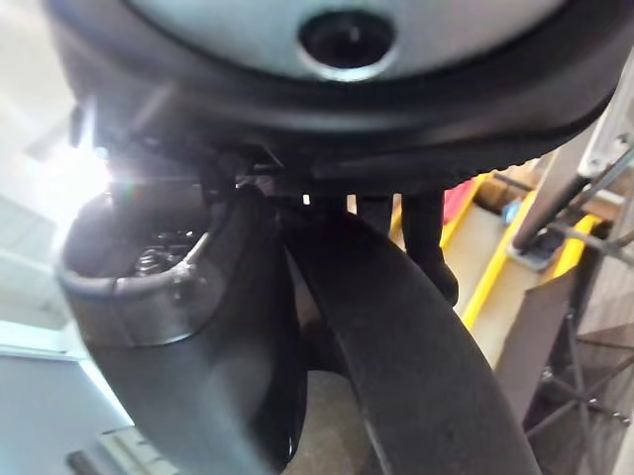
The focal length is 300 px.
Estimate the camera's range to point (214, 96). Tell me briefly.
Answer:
The camera sees point (214, 96) at a depth of 50 mm.
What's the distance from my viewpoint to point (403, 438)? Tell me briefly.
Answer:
The depth of point (403, 438) is 62 mm.
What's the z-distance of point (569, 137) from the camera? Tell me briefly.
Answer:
The distance from the camera to point (569, 137) is 65 mm.
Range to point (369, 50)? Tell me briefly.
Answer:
The estimated depth of point (369, 50) from the camera is 48 mm.
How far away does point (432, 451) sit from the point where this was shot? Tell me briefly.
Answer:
Point (432, 451) appears at a camera distance of 61 mm.
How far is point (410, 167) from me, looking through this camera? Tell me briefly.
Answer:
From the viewpoint of this photo, point (410, 167) is 66 mm away.
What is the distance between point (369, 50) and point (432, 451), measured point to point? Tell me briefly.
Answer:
The actual distance between point (369, 50) and point (432, 451) is close to 76 mm.
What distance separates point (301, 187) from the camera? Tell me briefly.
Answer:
Point (301, 187) appears at a camera distance of 74 mm.
